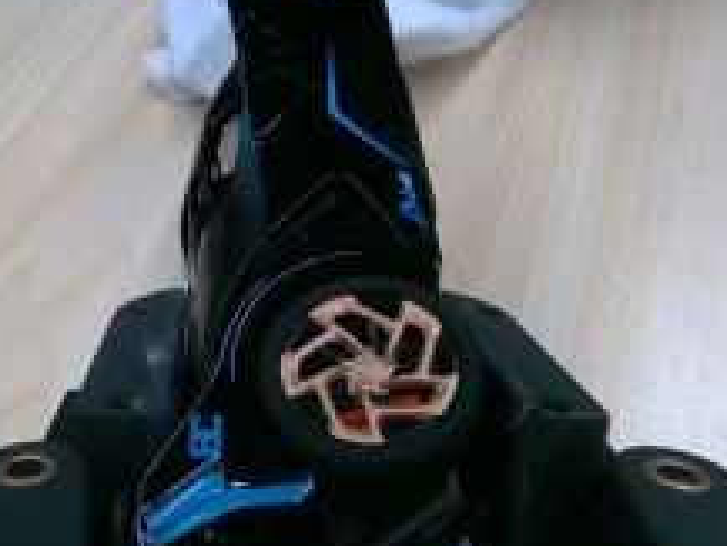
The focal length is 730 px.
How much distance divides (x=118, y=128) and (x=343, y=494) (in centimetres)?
15.7

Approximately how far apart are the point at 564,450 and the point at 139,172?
144mm

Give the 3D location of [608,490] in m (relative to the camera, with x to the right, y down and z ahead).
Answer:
(0.022, 0.020, 0.070)

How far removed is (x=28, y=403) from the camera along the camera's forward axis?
14.3 centimetres

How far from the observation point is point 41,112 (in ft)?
0.66

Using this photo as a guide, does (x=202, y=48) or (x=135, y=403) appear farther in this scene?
(x=202, y=48)

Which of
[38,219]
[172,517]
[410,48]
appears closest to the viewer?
[172,517]

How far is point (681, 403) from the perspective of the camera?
141 millimetres

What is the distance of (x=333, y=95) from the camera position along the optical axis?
0.295ft

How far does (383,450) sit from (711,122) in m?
0.15

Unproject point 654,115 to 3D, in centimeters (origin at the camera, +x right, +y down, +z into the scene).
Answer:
(6.8, -3.8, 18.9)

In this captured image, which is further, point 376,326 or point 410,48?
point 410,48

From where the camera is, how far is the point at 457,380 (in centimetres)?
6.9

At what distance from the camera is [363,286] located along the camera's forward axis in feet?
0.24

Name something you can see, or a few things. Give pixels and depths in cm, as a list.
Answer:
- toy car (319,165): 8.5 cm

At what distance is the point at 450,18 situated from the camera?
0.20m

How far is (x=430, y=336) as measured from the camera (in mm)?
71

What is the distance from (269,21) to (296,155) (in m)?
0.02
